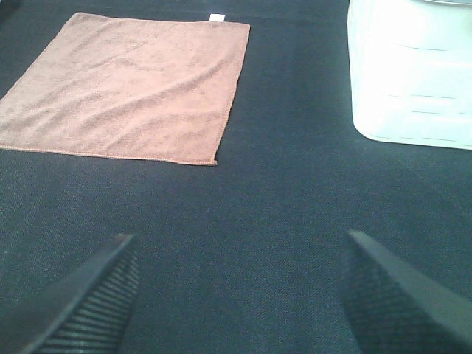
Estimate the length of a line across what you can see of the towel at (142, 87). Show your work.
True size ≈ 32.8 cm
Endpoints: (19, 78), (233, 95)
Apparent size = √((233 - 19)² + (95 - 78)²) = 215 px
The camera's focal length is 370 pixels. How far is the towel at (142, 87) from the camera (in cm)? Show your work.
Distance from the camera = focal length · true size / apparent size = 370 · 32.8 / 215 = 56.4 cm
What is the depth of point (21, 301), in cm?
35.5
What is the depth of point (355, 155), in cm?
45.8
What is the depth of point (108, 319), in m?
0.10
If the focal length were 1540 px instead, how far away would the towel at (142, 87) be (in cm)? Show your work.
Distance from the camera = focal length · true size / apparent size = 1540 · 32.8 / 215 = 234.9 cm
